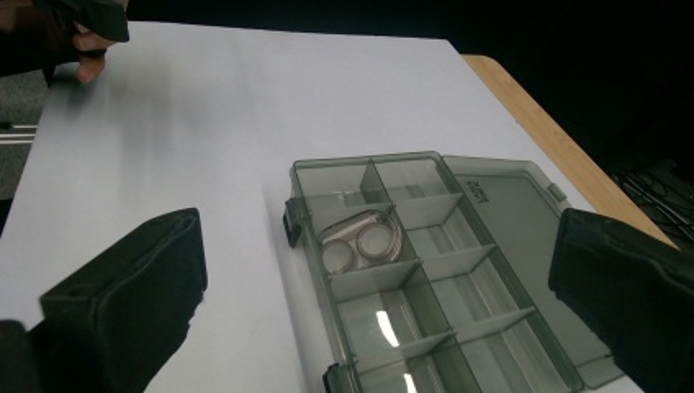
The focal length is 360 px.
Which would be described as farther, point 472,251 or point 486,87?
point 486,87

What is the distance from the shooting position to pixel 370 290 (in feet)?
0.811

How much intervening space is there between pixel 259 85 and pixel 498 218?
279mm

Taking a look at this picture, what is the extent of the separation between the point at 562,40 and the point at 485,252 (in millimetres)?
1219

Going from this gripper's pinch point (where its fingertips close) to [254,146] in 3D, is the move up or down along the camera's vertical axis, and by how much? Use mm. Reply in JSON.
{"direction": "up", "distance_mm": 52}

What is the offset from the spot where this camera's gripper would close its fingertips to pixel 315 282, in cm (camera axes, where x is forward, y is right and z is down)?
(13.3, -3.0, 5.3)

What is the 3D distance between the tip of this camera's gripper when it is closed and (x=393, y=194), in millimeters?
214

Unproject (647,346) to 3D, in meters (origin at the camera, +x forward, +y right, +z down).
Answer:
(0.063, 0.054, 0.027)

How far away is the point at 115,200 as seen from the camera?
26.3 cm

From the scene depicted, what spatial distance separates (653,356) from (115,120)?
373 millimetres

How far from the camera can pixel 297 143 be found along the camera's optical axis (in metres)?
0.343

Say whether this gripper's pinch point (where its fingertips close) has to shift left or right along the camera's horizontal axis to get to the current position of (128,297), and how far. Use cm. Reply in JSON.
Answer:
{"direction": "left", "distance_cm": 4.5}

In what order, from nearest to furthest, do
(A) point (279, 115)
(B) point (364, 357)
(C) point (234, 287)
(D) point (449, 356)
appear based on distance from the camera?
(B) point (364, 357), (D) point (449, 356), (C) point (234, 287), (A) point (279, 115)

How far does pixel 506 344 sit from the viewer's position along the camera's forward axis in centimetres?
24.4

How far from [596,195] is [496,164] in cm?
14.9

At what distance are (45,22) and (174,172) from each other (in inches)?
6.14

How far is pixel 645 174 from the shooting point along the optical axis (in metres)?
1.598

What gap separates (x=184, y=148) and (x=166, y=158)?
0.71 inches

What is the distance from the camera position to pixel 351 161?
0.285m

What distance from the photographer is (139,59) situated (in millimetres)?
374

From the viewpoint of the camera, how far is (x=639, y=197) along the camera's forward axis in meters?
1.506

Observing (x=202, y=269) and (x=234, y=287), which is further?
(x=234, y=287)

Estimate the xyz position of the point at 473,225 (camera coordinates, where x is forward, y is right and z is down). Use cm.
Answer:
(27.5, 9.9, 2.2)

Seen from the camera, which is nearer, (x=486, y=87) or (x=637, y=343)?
(x=637, y=343)

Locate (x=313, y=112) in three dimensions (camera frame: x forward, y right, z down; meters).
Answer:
(0.379, -0.035, -0.089)

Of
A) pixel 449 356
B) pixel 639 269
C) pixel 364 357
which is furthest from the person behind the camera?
pixel 449 356

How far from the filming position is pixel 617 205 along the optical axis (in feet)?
1.324
